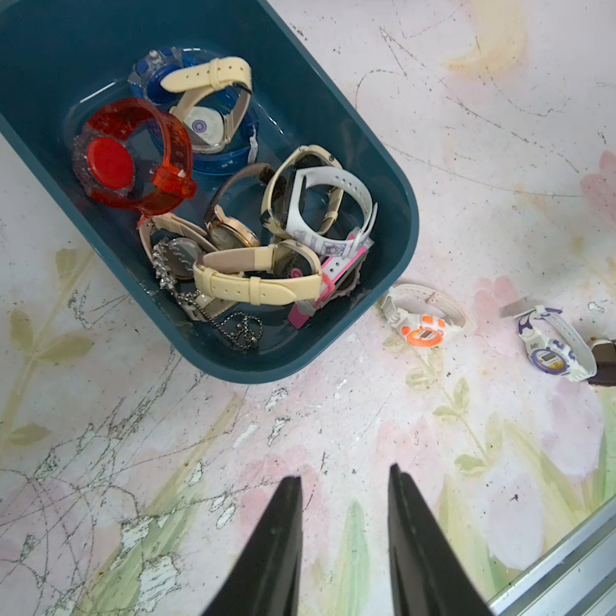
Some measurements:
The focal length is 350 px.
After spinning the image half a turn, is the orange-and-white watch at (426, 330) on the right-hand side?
no
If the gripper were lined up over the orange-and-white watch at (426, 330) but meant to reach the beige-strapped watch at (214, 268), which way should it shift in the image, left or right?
left
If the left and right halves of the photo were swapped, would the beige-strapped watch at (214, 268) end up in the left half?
no
